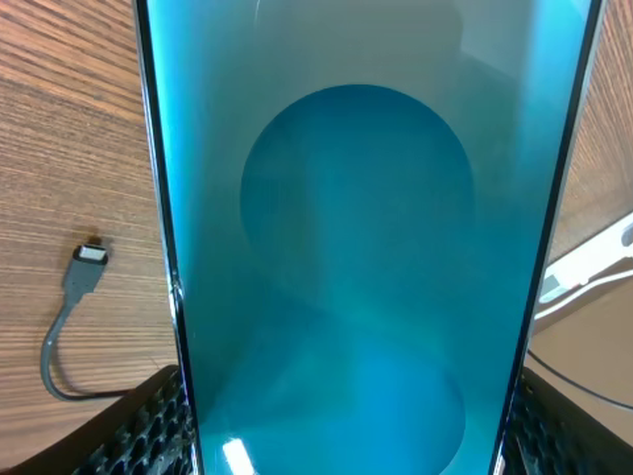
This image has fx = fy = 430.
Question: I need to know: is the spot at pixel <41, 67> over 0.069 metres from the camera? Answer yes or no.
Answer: yes

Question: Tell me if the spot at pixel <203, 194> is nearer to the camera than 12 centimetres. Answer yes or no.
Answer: yes

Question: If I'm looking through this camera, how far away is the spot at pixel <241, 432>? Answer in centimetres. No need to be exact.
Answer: roughly 9 centimetres

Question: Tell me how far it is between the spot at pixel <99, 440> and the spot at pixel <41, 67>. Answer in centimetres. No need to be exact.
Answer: roughly 9 centimetres

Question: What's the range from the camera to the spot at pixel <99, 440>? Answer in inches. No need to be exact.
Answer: roughly 3 inches

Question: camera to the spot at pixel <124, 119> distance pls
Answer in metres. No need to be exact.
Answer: roughly 0.13 metres

